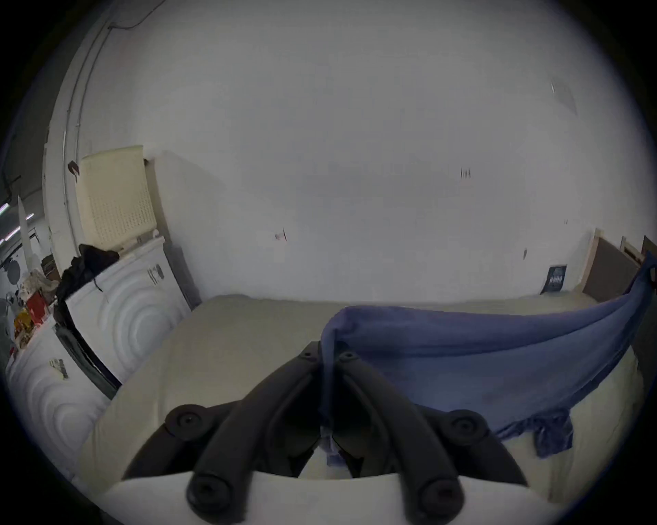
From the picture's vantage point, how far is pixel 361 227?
0.62 metres

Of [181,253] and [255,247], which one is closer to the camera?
[255,247]

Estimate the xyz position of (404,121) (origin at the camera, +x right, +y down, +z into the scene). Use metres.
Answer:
(0.223, -0.418, 0.444)

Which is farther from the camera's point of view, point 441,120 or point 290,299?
point 290,299

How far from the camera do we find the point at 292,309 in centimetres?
71.8

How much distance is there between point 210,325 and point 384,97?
978 millimetres

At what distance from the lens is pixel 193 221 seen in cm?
74.8

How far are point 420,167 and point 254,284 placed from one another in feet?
2.56

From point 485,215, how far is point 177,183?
4.138ft

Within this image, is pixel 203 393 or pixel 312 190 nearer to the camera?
pixel 203 393

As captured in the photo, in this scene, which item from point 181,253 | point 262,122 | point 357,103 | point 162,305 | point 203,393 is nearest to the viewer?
point 203,393

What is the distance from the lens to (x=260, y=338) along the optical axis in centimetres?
57.2

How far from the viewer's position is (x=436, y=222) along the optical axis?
55.4 centimetres

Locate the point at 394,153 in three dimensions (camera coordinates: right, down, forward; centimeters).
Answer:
(19.2, -32.5, 49.6)

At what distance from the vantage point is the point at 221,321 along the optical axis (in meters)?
0.66

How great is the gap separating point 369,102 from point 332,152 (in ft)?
0.66

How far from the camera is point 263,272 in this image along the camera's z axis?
2.556 feet

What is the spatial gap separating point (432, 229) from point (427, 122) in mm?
343

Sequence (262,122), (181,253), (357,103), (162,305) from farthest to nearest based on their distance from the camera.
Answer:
(181,253) > (162,305) > (262,122) > (357,103)

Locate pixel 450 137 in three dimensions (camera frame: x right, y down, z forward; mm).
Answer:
(364, -381, 429)

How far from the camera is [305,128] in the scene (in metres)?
0.51

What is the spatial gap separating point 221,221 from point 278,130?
42.7cm

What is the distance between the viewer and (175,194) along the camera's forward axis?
70.6 cm
